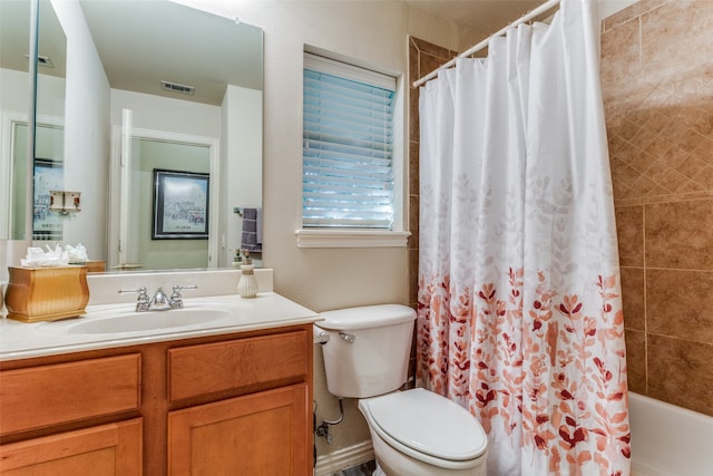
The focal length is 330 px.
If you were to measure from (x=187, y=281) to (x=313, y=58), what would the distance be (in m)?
1.21

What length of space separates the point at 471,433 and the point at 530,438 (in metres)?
0.23

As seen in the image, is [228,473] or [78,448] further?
[228,473]

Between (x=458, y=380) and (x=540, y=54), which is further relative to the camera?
(x=458, y=380)

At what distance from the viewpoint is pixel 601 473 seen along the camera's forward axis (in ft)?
3.42

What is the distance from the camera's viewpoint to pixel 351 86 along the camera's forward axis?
1799 millimetres

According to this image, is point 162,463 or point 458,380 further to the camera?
point 458,380

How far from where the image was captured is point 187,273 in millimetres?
1304

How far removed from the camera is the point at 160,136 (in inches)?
51.6

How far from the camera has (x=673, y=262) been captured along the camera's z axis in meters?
1.43

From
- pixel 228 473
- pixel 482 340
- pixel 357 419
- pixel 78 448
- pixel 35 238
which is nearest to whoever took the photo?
pixel 78 448

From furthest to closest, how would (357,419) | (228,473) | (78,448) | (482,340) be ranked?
1. (357,419)
2. (482,340)
3. (228,473)
4. (78,448)

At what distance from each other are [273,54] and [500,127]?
40.9 inches

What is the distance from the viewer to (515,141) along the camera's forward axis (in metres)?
1.29

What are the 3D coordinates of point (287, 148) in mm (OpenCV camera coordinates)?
(-311, -405, 1506)

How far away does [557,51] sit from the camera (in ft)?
3.85

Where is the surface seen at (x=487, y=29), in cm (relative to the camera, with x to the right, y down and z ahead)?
(81, -128, 204)

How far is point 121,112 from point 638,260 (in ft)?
7.54

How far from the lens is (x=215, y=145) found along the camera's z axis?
4.56 feet

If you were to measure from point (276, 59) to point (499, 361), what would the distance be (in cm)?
162

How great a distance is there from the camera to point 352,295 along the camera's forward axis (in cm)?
166

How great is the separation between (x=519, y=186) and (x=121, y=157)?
59.8 inches

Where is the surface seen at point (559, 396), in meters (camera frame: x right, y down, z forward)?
(0.71, 0.55, 1.16)
